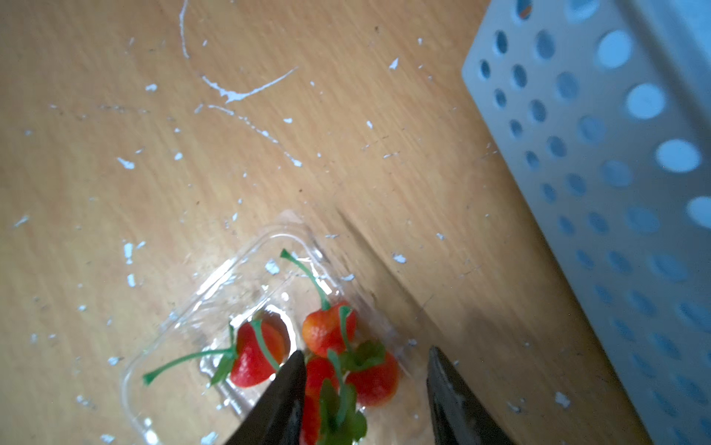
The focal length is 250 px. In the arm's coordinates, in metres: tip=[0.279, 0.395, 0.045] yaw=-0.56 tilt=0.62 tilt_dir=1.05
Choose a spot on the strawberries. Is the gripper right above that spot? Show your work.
Strawberries: pixel (323, 330)
Where the gripper would land: (359, 337)
Error right in the image ≈ -0.017 m
Error up in the image ≈ 0.005 m
Image right, in the arm's axes = (cos(yaw), sin(yaw)) = (cos(-0.56), sin(-0.56)) = (0.847, -0.531)
Image up, in the arm's axes = (-sin(yaw), cos(yaw)) = (0.531, 0.847)
Move = error right × image right + error up × image up = -0.017 × (0.847, -0.531) + 0.005 × (0.531, 0.847) = (-0.012, 0.013) m
New position = tip + move = (0.279, 0.395) + (-0.012, 0.013) = (0.267, 0.408) m
Distance to move = √((-0.012)² + 0.013²) = 0.018 m
Lined up (within 0.02 m)? 0.018 < 0.02, so yes
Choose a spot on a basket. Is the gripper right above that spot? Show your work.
Basket: pixel (596, 154)
Where the gripper would land: (359, 337)
Error right in the image ≈ 0.077 m
Error up in the image ≈ 0.068 m
Image right, in the arm's axes = (cos(yaw), sin(yaw)) = (cos(-0.56), sin(-0.56)) = (0.847, -0.531)
Image up, in the arm's axes = (-sin(yaw), cos(yaw)) = (0.531, 0.847)
Move = error right × image right + error up × image up = 0.077 × (0.847, -0.531) + 0.068 × (0.531, 0.847) = (0.101, 0.017) m
New position = tip + move = (0.279, 0.395) + (0.101, 0.017) = (0.380, 0.412) m
Distance to move = √(0.101² + 0.017²) = 0.102 m
Lined up (within 0.02 m)? 0.102 ≥ 0.02, so no
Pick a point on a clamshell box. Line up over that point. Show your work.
Clamshell box: pixel (216, 309)
Where the gripper would land: (359, 337)
Error right in the image ≈ -0.079 m
Error up in the image ≈ 0.012 m
Image right, in the arm's axes = (cos(yaw), sin(yaw)) = (cos(-0.56), sin(-0.56)) = (0.847, -0.531)
Image up, in the arm's axes = (-sin(yaw), cos(yaw)) = (0.531, 0.847)
Move = error right × image right + error up × image up = -0.079 × (0.847, -0.531) + 0.012 × (0.531, 0.847) = (-0.061, 0.052) m
New position = tip + move = (0.279, 0.395) + (-0.061, 0.052) = (0.218, 0.447) m
Distance to move = √((-0.061)² + 0.052²) = 0.080 m
Lined up to begin with (within 0.02 m)? 0.080 ≥ 0.02, so no
